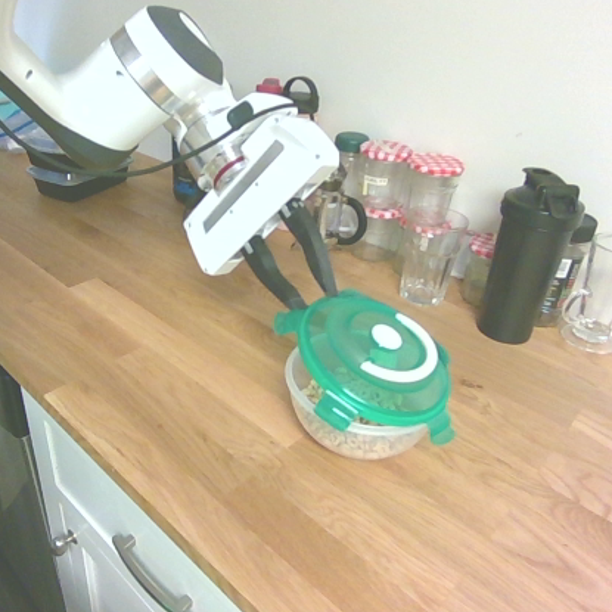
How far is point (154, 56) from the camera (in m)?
0.525
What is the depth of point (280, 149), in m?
0.557
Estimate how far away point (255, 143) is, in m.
0.572
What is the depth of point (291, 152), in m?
0.549
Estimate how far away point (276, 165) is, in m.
0.563
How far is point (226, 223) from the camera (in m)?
0.619
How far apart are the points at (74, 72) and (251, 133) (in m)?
0.181
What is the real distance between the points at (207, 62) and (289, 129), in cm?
10.3
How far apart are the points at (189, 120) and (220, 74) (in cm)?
5.5
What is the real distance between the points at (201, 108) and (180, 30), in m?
0.086
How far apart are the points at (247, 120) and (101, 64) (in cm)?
14.7
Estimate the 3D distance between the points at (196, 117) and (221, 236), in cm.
12.7
